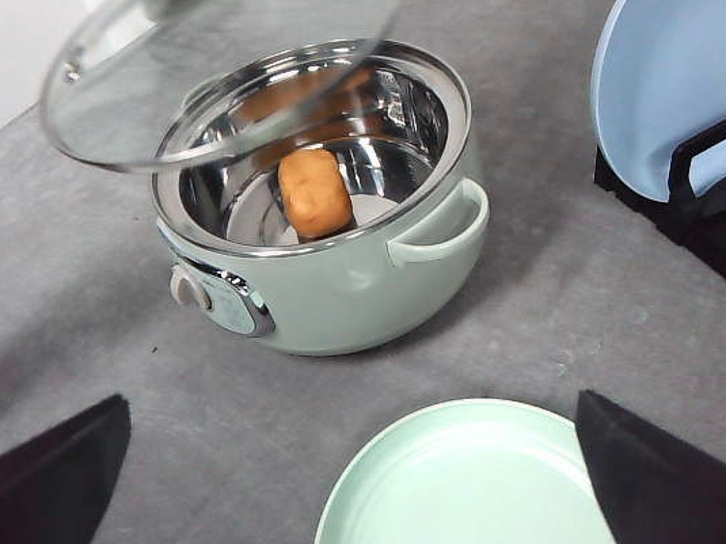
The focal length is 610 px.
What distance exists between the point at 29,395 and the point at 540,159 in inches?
19.45

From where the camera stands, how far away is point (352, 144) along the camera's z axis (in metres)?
0.54

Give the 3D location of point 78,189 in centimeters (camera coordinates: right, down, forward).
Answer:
(-32.2, -9.4, 69.1)

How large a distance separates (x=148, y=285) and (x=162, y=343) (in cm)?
7.5

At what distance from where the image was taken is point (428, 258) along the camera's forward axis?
0.37 meters

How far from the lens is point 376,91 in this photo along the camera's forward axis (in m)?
0.50

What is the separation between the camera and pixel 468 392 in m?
0.44

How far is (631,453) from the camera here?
10.0 centimetres

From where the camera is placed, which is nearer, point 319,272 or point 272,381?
point 319,272

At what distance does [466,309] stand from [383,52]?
214 mm

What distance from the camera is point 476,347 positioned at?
0.46m

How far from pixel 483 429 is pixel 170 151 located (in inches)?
12.09

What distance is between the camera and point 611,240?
494 mm

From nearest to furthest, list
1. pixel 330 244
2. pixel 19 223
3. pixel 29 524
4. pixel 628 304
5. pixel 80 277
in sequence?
pixel 29 524
pixel 330 244
pixel 628 304
pixel 80 277
pixel 19 223

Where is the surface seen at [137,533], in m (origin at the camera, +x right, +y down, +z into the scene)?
(-0.153, 0.178, 0.420)

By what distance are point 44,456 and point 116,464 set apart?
12 mm

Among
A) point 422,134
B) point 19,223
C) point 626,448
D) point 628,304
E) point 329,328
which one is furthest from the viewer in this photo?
point 19,223

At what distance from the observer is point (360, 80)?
502 millimetres

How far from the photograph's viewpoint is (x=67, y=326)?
22.01 inches

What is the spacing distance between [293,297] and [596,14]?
52.6 centimetres

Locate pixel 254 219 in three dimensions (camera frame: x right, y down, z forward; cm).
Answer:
(-9.3, -4.5, 52.2)

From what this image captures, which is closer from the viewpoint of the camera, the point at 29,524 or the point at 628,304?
the point at 29,524

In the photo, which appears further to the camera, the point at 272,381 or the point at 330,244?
the point at 272,381
